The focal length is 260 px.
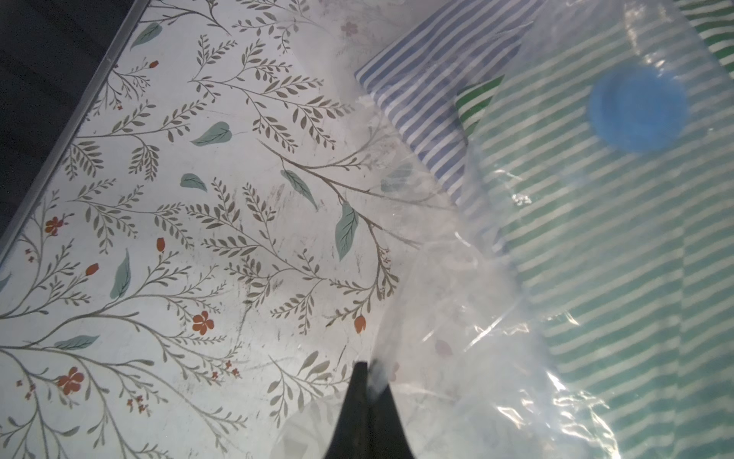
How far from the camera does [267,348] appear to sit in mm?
174

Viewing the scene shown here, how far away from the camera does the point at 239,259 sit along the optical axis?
0.19 meters

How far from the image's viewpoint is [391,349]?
0.17 meters

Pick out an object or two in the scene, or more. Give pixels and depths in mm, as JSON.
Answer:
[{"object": "blue-striped garment", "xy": [429, 99], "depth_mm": 208}]

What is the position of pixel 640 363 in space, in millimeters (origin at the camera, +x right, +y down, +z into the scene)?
(142, 66, 133)

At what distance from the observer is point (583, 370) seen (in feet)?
0.45

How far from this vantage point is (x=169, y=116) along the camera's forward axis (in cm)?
21.4

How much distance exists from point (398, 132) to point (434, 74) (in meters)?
0.06

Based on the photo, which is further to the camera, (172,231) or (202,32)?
(202,32)

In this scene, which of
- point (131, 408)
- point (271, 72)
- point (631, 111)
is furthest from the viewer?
point (271, 72)

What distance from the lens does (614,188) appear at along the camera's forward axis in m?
0.15

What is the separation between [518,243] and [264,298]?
0.559 ft

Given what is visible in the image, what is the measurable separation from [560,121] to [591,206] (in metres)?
0.05

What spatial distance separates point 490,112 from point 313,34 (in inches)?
6.54

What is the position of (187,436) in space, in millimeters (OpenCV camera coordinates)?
(-115, 125, 164)

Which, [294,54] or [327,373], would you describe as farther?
[294,54]

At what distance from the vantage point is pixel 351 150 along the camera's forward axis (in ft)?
0.66

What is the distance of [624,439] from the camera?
0.435 ft
